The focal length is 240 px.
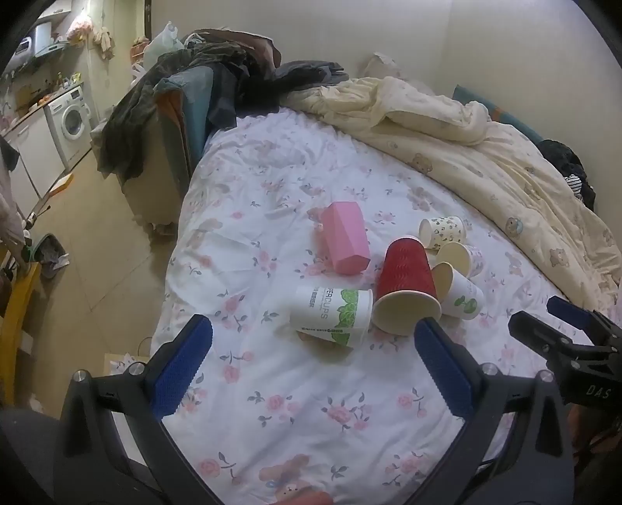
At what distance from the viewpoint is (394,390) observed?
0.768 ft

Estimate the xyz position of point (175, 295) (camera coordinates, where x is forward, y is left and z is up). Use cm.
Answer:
(26.4, 17.4, -5.8)

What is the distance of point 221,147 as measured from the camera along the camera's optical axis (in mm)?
494

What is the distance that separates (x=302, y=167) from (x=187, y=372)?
49.3cm

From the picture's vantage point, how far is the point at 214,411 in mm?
180

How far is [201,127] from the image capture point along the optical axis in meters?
0.48

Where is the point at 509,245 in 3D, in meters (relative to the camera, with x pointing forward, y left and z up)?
(0.411, -0.452, 0.008)

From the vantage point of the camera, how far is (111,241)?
88.6cm

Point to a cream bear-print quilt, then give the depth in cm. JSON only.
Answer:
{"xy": [486, 155], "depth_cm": 59.8}

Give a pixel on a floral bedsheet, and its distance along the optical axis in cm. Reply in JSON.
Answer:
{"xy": [295, 408], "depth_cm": 20.6}

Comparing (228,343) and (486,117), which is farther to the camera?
(486,117)

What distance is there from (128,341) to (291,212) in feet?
2.50

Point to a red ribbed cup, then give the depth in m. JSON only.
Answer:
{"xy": [408, 288], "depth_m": 0.247}

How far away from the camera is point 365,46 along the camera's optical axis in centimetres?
114.9

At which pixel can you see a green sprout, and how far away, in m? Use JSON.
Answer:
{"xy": [460, 297], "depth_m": 0.266}

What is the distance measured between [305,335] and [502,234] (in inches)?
19.92

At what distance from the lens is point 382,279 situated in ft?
0.96

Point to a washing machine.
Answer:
(71, 121)

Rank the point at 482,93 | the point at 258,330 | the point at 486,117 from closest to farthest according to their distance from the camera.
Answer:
the point at 258,330
the point at 486,117
the point at 482,93

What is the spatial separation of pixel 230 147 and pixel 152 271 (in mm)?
643

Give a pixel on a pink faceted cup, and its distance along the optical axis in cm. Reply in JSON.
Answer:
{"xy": [346, 243], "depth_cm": 32.0}

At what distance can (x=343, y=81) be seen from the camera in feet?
2.74

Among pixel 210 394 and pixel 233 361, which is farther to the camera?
pixel 233 361
